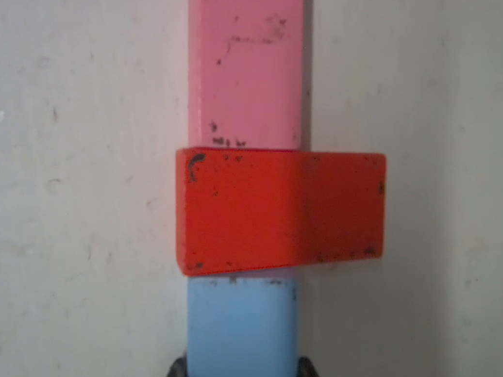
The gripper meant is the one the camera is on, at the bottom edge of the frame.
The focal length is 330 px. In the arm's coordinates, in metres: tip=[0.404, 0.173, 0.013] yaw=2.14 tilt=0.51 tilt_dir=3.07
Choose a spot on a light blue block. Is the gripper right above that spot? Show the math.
Light blue block: at (242, 310)
Going straight down, the gripper lands at: (243, 375)
Error right in the picture ~ -0.003 m
Error up in the picture ~ 0.022 m
Picture right, in the arm's axes = (cos(yaw), sin(yaw)) = (cos(2.14), sin(2.14)) = (-0.539, 0.842)
Picture up, in the arm's axes = (-sin(yaw), cos(yaw)) = (-0.842, -0.539)
Move = error right * picture right + error up * picture up = -0.003 * (-0.539, 0.842) + 0.022 * (-0.842, -0.539) = (-0.017, -0.014) m
Goal = tip + move = (0.404, 0.173) + (-0.017, -0.014) = (0.387, 0.159) m
Length of the move = sqrt((-0.017)**2 + (-0.014)**2) = 0.022 m
Lined up (within 0.02 m)? 0.022 >= 0.02, so no
